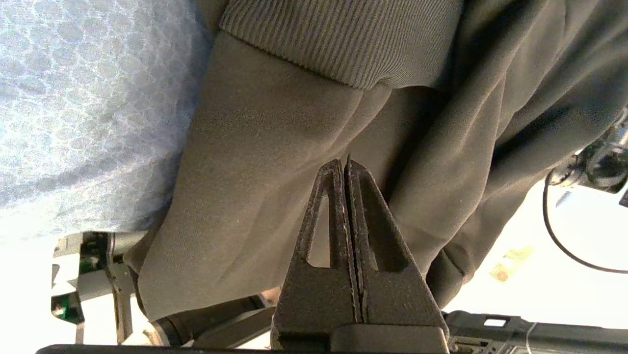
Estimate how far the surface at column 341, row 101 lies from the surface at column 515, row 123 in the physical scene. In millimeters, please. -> Approx. 207 mm.
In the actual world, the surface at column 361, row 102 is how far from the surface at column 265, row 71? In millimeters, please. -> Approx. 48 mm.
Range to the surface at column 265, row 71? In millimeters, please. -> Approx. 130 mm.
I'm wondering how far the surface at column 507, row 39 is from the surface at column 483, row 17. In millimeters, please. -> Approx. 16 mm.
